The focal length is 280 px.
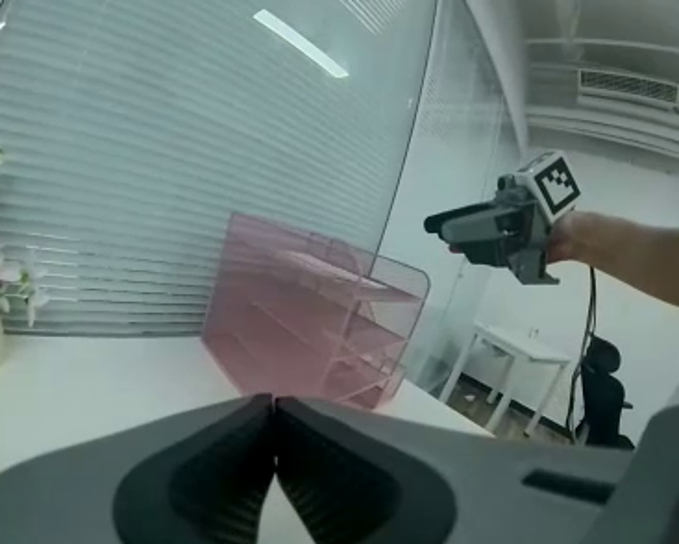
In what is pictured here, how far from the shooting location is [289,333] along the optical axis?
39.7 centimetres

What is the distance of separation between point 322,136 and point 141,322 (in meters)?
0.602

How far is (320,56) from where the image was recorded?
57.4 cm

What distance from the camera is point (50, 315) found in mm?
313

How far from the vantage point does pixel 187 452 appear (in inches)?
2.25

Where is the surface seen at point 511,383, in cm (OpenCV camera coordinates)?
(131.1, 82.3, 194.7)

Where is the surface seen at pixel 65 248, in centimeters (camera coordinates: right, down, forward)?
(-43.5, -3.6, 31.4)

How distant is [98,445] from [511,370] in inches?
133.56

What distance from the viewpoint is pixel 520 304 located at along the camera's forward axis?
286.1 centimetres

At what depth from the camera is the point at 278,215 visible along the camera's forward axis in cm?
63.1

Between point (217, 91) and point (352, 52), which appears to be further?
point (352, 52)

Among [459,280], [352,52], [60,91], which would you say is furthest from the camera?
[459,280]

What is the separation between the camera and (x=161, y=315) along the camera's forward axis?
0.482 m

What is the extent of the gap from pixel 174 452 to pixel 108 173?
0.478 metres

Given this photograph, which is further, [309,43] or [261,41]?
[309,43]

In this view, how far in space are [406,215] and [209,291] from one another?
0.821 meters

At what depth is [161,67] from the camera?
0.340 meters

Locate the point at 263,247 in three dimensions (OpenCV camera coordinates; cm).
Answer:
(-12.5, -4.2, 44.9)

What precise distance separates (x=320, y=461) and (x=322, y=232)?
707mm

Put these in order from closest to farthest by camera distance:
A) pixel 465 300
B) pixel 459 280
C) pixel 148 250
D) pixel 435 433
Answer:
pixel 435 433 < pixel 148 250 < pixel 459 280 < pixel 465 300

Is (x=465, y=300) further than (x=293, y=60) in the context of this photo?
Yes

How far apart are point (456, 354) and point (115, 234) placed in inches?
124.44

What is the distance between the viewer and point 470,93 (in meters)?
1.351
